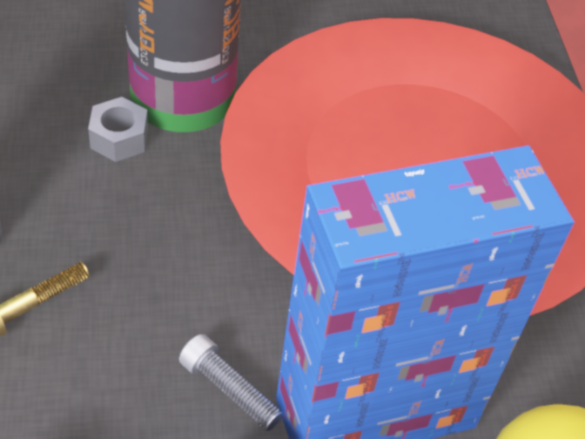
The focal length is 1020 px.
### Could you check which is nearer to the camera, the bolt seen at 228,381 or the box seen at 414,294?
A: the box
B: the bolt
A

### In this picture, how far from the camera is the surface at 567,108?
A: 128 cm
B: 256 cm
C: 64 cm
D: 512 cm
C

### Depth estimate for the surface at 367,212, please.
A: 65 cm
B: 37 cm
B

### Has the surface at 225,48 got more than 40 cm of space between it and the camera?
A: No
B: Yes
B

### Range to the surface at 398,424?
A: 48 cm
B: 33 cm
A

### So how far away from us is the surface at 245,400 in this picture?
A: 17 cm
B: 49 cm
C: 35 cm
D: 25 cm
B

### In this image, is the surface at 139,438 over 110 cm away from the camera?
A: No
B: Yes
A

